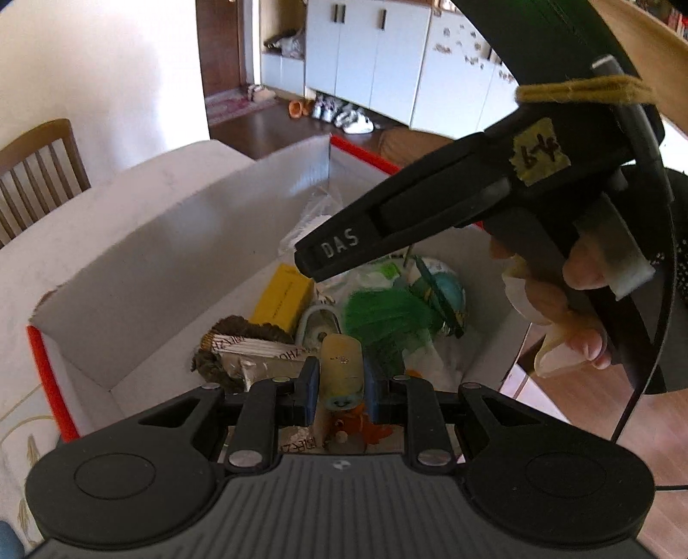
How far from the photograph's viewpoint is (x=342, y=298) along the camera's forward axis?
0.236 metres

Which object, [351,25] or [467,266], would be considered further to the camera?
[351,25]

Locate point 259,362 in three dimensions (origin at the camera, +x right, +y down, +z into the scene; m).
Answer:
(-0.047, 0.043, 0.178)

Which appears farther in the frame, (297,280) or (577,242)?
(297,280)

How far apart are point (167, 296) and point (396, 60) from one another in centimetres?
193.5

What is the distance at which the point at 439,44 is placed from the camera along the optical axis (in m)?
1.297

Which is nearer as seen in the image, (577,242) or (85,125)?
(577,242)

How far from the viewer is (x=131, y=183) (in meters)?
0.372

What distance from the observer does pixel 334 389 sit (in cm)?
12.5

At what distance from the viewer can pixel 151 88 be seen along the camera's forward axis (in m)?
0.818

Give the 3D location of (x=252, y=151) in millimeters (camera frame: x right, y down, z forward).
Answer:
(-557, -851, 1844)

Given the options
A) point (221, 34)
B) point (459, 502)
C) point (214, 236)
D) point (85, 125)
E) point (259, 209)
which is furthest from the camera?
point (221, 34)

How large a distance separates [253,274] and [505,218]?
9.14 inches

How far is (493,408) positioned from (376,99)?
215.4 cm

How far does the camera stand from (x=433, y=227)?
3.33 inches

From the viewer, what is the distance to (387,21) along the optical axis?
4.542 feet

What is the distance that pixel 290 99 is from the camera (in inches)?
91.97

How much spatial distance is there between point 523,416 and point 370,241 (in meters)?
0.068

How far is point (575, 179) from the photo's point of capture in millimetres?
67

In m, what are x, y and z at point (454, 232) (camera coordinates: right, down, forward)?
(0.084, -0.040, 0.224)

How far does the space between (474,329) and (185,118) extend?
4.054 ft

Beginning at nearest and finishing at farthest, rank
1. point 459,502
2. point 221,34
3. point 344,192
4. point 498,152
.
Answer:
point 459,502, point 498,152, point 344,192, point 221,34

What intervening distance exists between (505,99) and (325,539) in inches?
69.60
